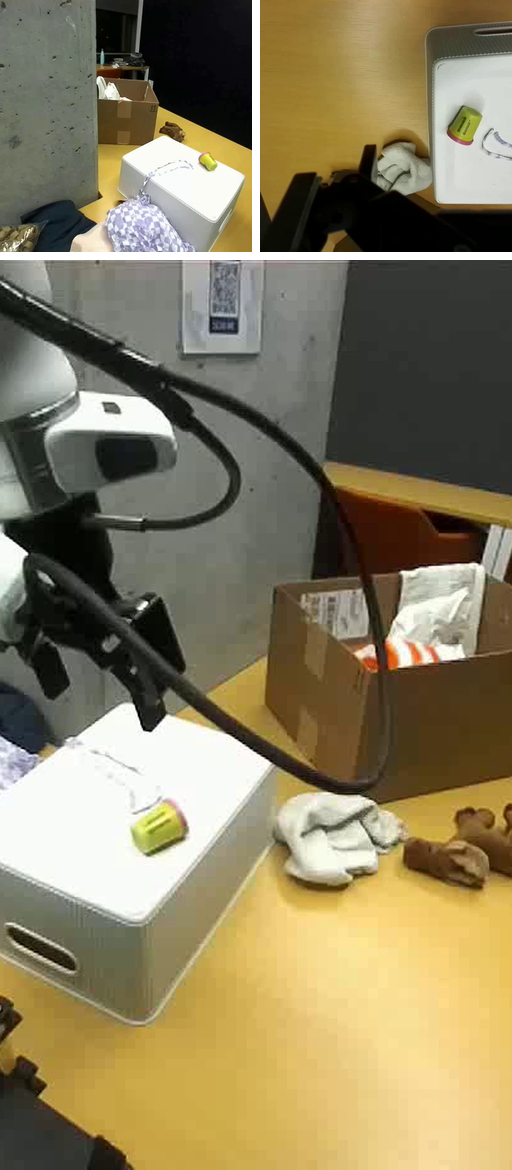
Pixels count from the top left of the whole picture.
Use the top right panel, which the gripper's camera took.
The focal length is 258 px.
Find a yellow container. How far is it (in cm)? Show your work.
Location: (465, 125)
Edge pixels: (457, 142), (470, 107)
Apparent size = √((470 − 457)² + (142 − 107)²) = 37 px
Actual size ≈ 6.6 cm
Depth = focal length × actual size ÷ apparent size = 258 × 6.6 ÷ 37 = 46.0 cm
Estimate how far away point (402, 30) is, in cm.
55.6
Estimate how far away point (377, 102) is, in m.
0.660
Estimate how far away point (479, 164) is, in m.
0.535
